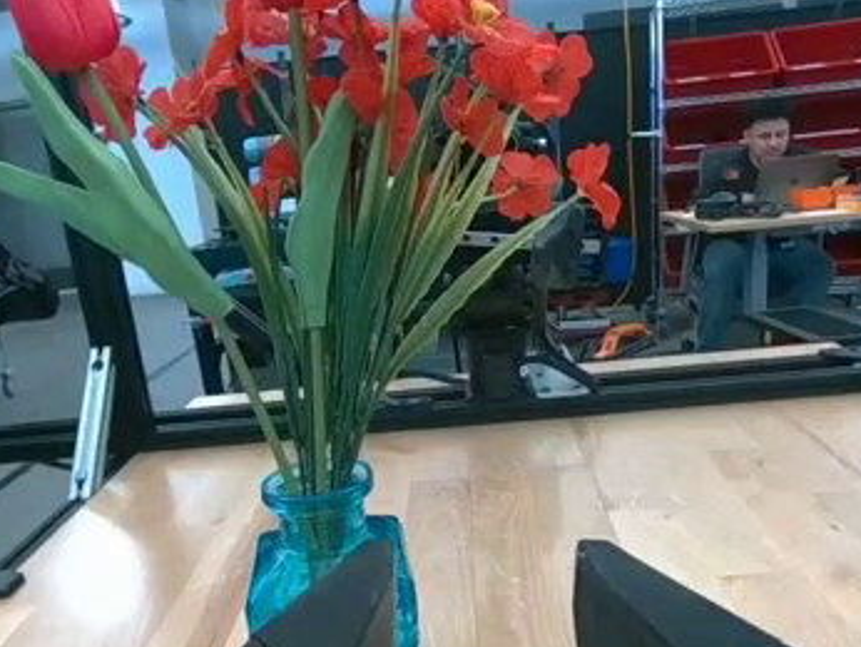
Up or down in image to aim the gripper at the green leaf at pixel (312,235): up
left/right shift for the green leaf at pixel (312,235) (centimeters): 4.5 left
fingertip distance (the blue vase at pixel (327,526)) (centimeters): 21.5
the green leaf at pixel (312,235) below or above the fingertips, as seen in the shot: above
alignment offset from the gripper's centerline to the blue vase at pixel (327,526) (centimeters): 4.3 left and 9.1 down
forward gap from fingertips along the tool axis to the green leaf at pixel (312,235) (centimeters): 19.9
